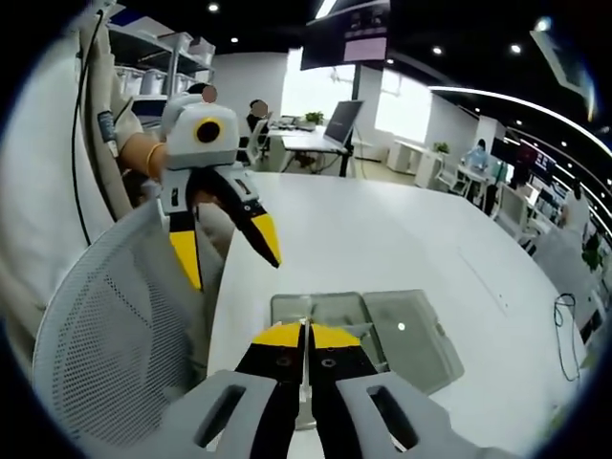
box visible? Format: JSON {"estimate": true}
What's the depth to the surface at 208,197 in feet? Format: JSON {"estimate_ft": 0.7}
